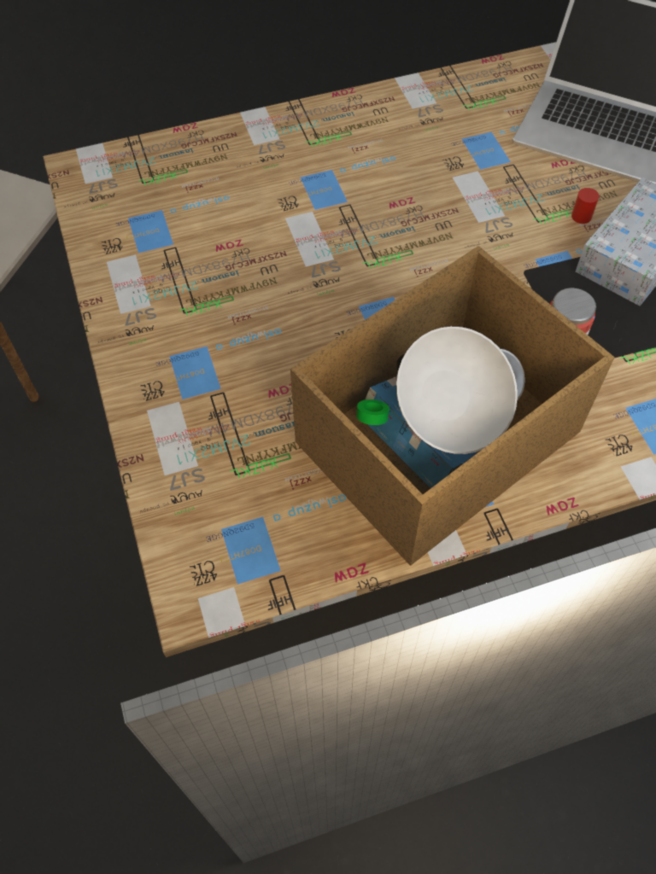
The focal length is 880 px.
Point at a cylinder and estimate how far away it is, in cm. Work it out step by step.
Pixel: (585, 206)
Endpoints: (579, 223), (590, 188)
Span in pixels = sqrt((590 - 579)^2 + (223 - 188)^2) = 37 px
Real span: about 7.1 cm
Depth = focal length * real span / span in pixels = 880 * 7.1 / 37 = 168.9 cm
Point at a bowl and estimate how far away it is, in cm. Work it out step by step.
Pixel: (456, 390)
Endpoints: (410, 426), (502, 352)
Span in pixels = sqrt((502 - 410)^2 + (426 - 352)^2) = 118 px
Real span: about 18.9 cm
Depth = focal length * real span / span in pixels = 880 * 18.9 / 118 = 140.9 cm
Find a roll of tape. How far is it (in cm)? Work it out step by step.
Pixel: (372, 412)
Endpoints: (357, 412), (388, 412)
Span in pixels = 388 - 357 = 31 px
Real span: about 5.0 cm
Depth = focal length * real span / span in pixels = 880 * 5.0 / 31 = 141.9 cm
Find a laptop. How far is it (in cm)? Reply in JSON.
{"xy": [600, 90], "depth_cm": 198.4}
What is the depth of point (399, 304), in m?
1.411
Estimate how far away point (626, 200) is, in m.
1.726
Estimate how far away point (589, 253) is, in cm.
167.6
